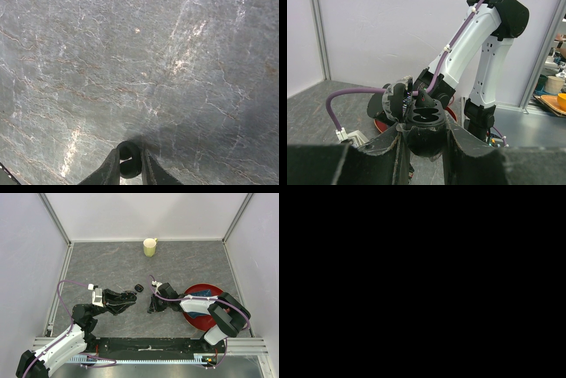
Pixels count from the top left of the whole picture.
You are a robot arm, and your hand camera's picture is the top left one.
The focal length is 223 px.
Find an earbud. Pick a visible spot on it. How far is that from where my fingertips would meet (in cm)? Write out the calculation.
Where the fingertips would meet: pixel (132, 154), depth ≈ 14.9 cm
Earbud: pixel (129, 159), depth ≈ 15.4 cm
Ahead = object depth - fingertip depth = 15.4 - 14.9 = 0.5 cm
Right of the fingertips ≈ -0.2 cm
Down from the fingertips ≈ 0.4 cm
Total distance = √(ahead² + right² + down²) = √(0.5² + (-0.2)² + 0.4²) = 0.7 cm
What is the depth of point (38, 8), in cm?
17.1
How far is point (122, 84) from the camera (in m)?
0.150
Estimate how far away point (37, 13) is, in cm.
17.3
